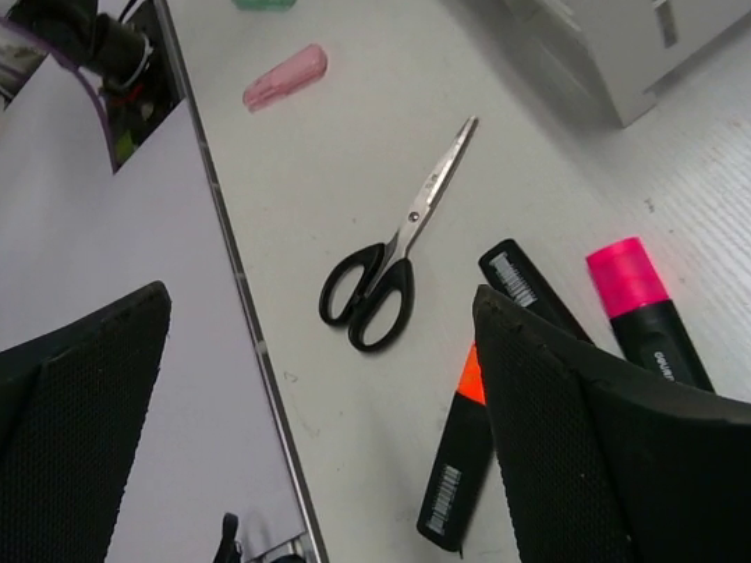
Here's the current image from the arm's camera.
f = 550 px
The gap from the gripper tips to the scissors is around 19 cm.
